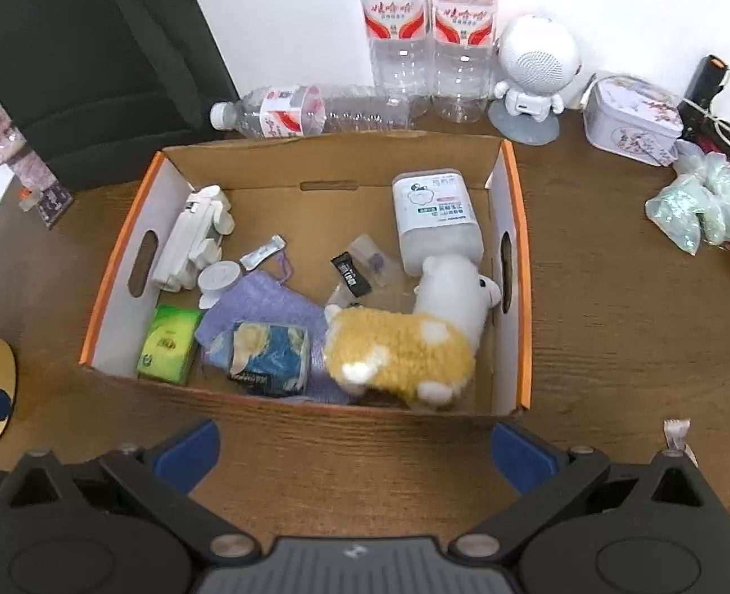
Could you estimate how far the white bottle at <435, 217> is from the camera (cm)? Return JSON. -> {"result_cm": 32.9}
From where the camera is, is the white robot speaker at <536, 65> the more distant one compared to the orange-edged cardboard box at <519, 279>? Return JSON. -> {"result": true}
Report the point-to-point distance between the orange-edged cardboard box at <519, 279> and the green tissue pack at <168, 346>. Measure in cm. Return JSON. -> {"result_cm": 29.1}
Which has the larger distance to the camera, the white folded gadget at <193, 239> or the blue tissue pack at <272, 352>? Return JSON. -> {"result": "white folded gadget"}
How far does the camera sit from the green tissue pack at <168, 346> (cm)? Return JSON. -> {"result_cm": 33.8}
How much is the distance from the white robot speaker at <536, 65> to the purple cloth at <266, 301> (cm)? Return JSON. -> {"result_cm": 33.1}
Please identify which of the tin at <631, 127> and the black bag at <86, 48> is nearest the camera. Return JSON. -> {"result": "black bag"}
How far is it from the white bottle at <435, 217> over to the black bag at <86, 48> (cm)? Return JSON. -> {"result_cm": 37.7}
